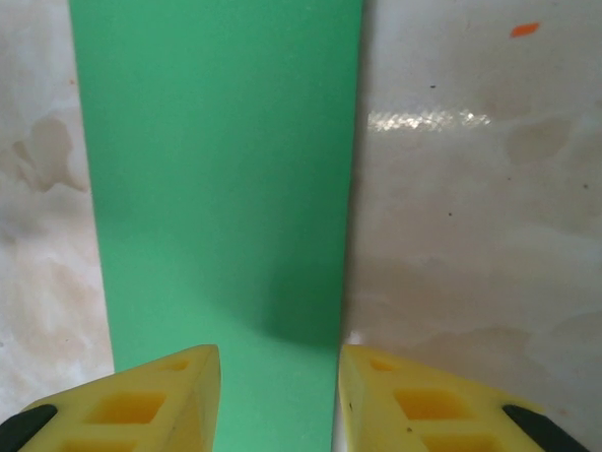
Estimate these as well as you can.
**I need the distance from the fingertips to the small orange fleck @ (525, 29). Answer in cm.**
8.2

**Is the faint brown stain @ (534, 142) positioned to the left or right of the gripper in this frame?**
right

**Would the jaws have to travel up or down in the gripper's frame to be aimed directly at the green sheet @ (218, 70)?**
up

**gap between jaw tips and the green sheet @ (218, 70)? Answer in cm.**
7.2

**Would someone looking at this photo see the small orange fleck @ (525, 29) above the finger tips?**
yes

